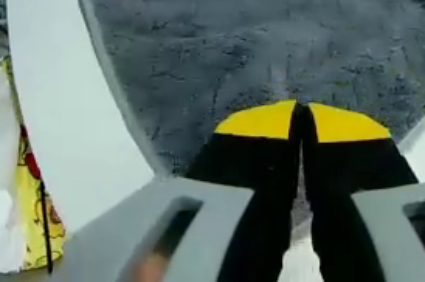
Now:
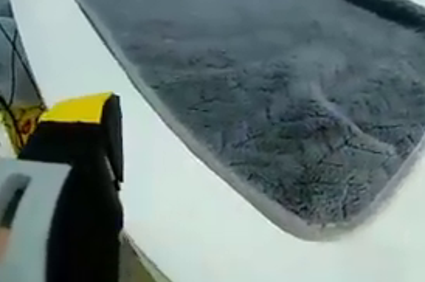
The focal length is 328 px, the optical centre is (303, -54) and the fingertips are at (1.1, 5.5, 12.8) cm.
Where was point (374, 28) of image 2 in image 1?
out of view
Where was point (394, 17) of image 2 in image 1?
out of view
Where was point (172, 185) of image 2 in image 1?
[106, 171]
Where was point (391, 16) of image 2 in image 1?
out of view
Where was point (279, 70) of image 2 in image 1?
[243, 45]
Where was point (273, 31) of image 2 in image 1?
out of view
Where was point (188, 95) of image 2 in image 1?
[140, 66]
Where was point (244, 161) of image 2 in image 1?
[171, 153]
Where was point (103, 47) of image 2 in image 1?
[76, 3]
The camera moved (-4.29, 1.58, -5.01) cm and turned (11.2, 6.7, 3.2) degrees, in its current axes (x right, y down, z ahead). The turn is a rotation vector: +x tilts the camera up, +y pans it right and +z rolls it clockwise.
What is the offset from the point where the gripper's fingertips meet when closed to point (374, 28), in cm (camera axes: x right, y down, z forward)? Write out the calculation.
Match in image 1: out of view, so can't triangulate
Depth ≈ 35.0 cm
Right of the camera ≈ 7.9 cm
Down from the camera ≈ 9.1 cm
From the fingertips = (right, down, depth) - fingertips = (7.9, 9.1, 35.0) - (1.1, 5.5, 12.8) = (6.8, 3.6, 22.2) cm
Between the fingers? no
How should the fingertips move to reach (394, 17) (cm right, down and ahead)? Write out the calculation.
Match in image 1: out of view, so can't triangulate
Depth ≈ 37.2 cm
Right of the camera ≈ 10.8 cm
Down from the camera ≈ 8.5 cm
From the fingertips = (right, down, depth) - fingertips = (10.8, 8.5, 37.2) - (1.1, 5.5, 12.8) = (9.7, 3.0, 24.4) cm
Between the fingers? no
